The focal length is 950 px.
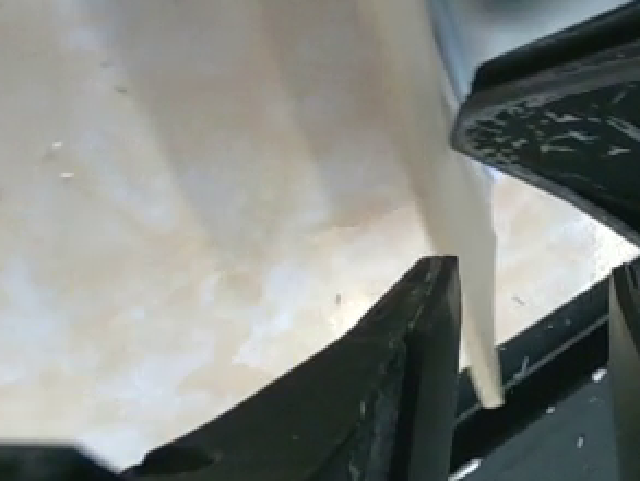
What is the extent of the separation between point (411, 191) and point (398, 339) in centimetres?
14.4

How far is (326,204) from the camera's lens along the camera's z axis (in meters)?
0.239

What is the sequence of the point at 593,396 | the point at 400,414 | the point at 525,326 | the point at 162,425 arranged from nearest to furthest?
1. the point at 400,414
2. the point at 162,425
3. the point at 525,326
4. the point at 593,396

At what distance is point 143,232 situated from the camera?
219 mm

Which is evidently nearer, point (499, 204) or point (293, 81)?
point (293, 81)

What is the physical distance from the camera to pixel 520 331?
0.292m

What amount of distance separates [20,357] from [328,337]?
0.074 meters

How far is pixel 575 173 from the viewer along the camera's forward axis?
0.193m

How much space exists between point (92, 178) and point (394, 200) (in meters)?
0.076

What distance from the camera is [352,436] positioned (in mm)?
82

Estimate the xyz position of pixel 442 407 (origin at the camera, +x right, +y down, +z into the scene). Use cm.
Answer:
(1.7, 2.3, 13.0)

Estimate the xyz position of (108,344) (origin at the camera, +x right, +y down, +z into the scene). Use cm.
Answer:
(-4.5, 2.2, 22.6)

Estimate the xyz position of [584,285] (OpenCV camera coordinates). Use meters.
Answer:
(0.085, 0.015, 0.296)

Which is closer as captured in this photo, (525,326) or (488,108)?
(488,108)

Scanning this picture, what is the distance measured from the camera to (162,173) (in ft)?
0.707

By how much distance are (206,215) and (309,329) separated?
0.147 feet

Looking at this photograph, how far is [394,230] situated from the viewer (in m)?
0.252

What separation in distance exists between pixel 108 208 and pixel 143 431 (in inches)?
2.27

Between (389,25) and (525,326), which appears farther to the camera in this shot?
(525,326)

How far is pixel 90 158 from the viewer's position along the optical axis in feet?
0.679

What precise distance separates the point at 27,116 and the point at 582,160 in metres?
0.110

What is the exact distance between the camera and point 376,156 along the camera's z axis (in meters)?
0.239

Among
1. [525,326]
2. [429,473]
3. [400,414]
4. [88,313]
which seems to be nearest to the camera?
[400,414]
